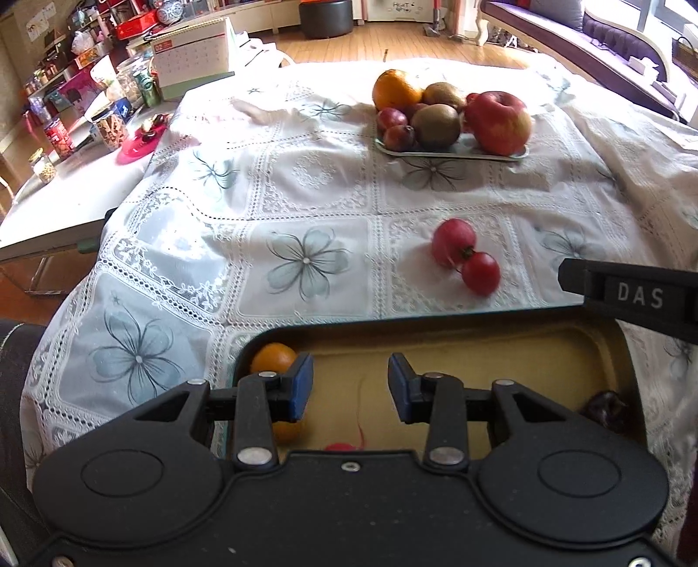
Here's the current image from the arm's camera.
How far does point (542, 405) lie from the point of view of this shot? Measure in inches.
3.0
Do you have the tray in sight?
yes
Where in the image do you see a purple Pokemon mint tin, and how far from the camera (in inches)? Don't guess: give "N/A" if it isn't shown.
N/A
Point (232, 522) vs point (170, 204): is the first one farther from the camera?
no
